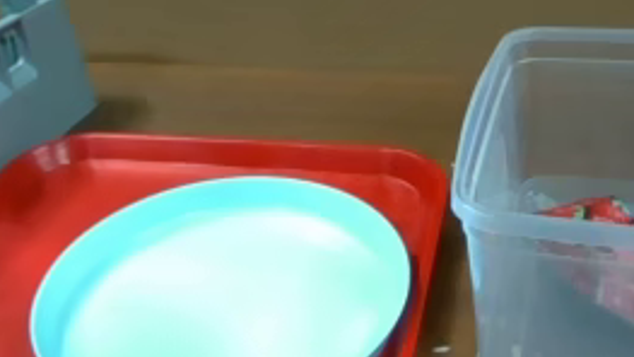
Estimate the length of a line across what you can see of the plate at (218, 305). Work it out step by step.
Actual span ~ 17.9 cm
Edges: (31, 340), (407, 277)
Span in pixels = sqrt((407 - 31)**2 + (340 - 277)**2) = 381 px
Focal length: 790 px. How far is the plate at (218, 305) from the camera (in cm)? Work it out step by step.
Depth = focal length * actual span / span in pixels = 790 * 17.9 / 381 = 37.1 cm
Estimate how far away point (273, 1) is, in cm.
65.3
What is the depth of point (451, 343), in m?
0.357
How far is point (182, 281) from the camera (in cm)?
41.4
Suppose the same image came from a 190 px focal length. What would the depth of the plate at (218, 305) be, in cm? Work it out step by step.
Depth = focal length * actual span / span in pixels = 190 * 17.9 / 381 = 8.9 cm
